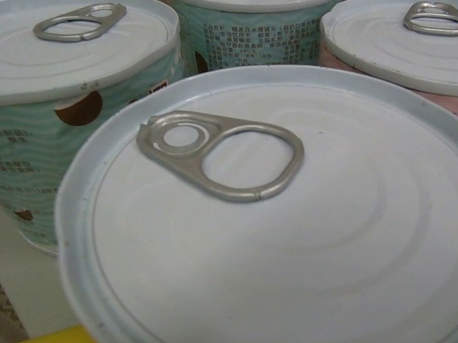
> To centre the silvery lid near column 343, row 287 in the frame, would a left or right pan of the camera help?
Right.
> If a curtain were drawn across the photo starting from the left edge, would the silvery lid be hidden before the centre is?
No.
